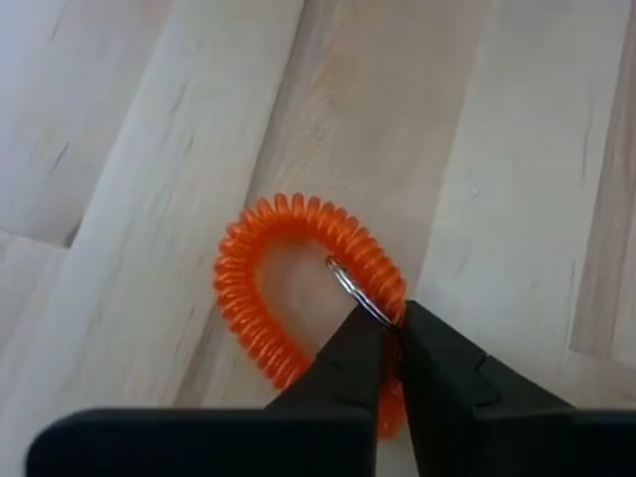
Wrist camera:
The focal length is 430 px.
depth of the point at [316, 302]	10.3 cm
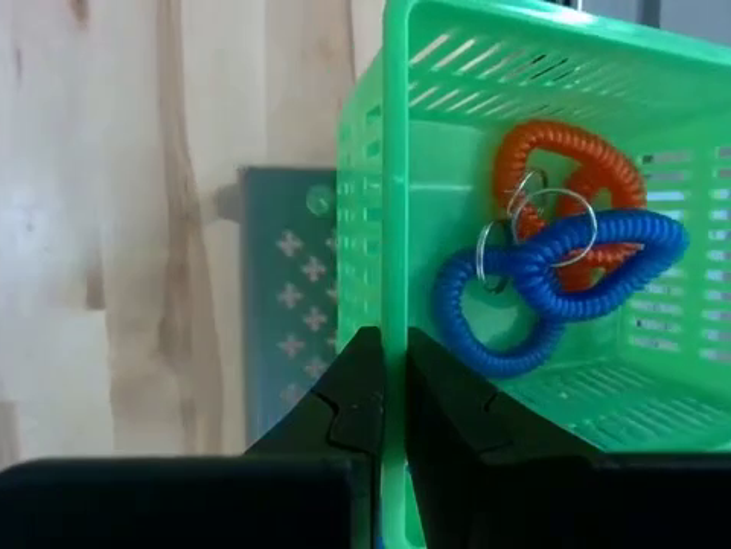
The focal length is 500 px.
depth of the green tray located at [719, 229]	17.7 cm
